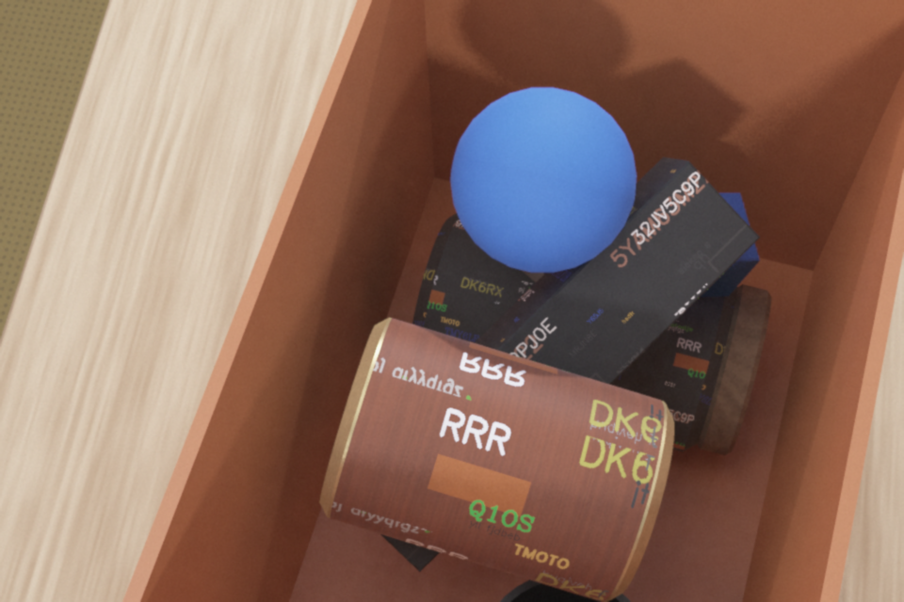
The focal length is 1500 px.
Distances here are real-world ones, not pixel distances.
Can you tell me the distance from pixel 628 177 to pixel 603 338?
64mm

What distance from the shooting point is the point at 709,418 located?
627 millimetres

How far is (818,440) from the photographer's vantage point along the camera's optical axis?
532mm

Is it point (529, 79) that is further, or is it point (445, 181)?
point (445, 181)

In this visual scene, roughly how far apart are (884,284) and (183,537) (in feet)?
0.77

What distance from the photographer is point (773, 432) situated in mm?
685

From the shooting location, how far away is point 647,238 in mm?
550

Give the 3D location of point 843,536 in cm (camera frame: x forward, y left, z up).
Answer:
(44.2, -11.5, -7.0)

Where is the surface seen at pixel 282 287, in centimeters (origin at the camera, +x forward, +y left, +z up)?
(50.7, 5.7, 0.5)

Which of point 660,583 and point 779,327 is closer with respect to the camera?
point 660,583

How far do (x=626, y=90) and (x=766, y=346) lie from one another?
152 millimetres

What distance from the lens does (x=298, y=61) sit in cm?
78.0

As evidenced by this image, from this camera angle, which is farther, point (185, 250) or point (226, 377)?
point (185, 250)

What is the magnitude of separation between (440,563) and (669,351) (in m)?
0.14

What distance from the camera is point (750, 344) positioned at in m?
0.62

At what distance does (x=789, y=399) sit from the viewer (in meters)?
0.67

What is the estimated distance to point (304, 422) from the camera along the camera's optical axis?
595mm

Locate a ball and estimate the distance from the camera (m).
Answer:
[543, 180], 0.508 m
